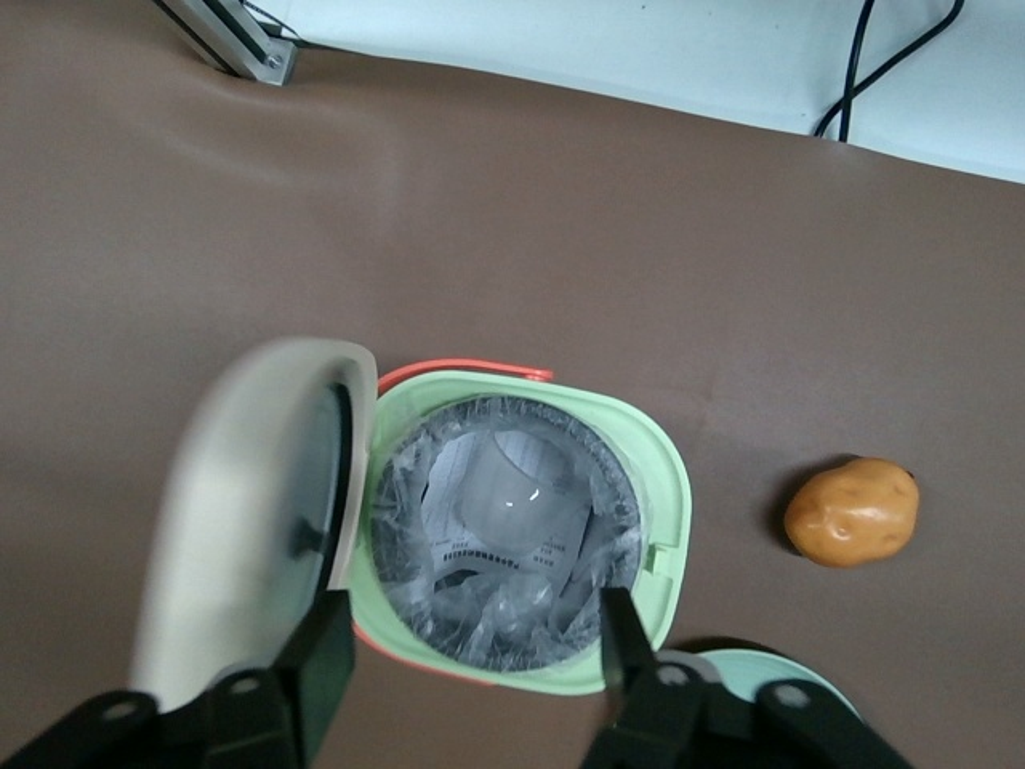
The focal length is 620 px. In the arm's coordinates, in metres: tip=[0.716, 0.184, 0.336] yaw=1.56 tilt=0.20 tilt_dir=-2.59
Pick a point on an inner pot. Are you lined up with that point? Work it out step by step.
Inner pot: at (505, 539)
Where the gripper would land: (536, 506)
Offset right in the image ≈ -0.016 m
Offset up in the image ≈ -0.016 m
Image right, in the arm's axes = (cos(yaw), sin(yaw)) = (cos(1.56), sin(1.56)) = (0.011, 1.000)
Image up, in the arm's axes = (-sin(yaw), cos(yaw)) = (-1.000, 0.011)
Move = offset right × image right + offset up × image up = -0.016 × (0.011, 1.000) + (-0.016) × (-1.000, 0.011) = (0.016, -0.016) m
New position = tip + move = (0.716, 0.184) + (0.016, -0.016) = (0.732, 0.168) m
Length of the move = √(0.016² + (-0.016)²) = 0.023 m
Lined up (within 0.02 m)? 0.023 ≥ 0.02, so no
